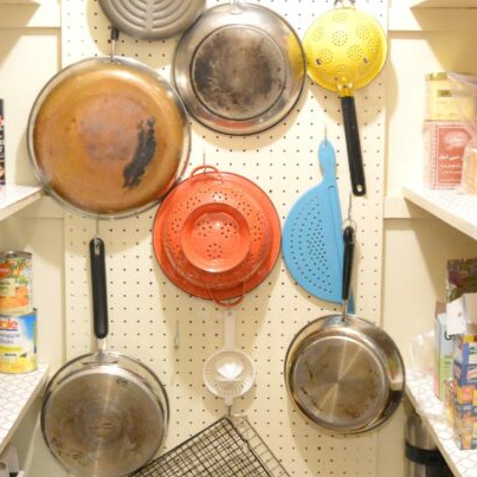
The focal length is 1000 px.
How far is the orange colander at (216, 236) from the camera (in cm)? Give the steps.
Endpoints: (216, 169), (216, 304)
Actual size: about 28.7 cm
Apparent size = 304 - 169 = 135 px
Distance = focal length * actual size / apparent size = 1000 * 28.7 / 135 = 212.6 cm
